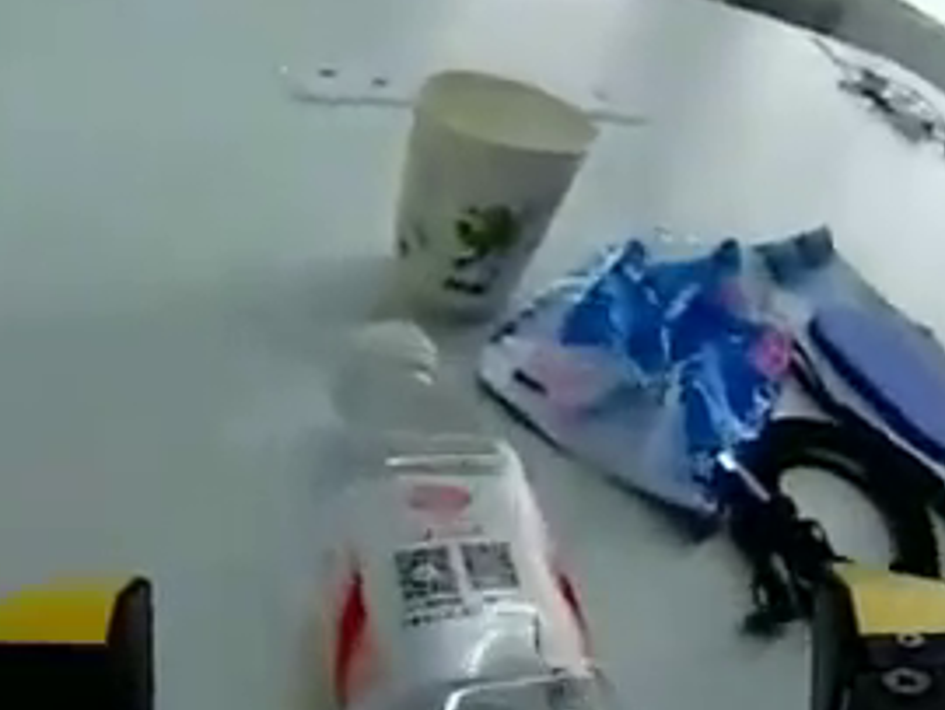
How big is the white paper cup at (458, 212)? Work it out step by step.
Real size ~ 9.6 cm
Opposite edges: (414, 301), (522, 86)
Apparent size = sqrt((522 - 414)**2 + (301 - 86)**2) = 241 px
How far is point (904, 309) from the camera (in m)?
0.435
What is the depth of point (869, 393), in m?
0.323
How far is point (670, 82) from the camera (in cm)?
67.9
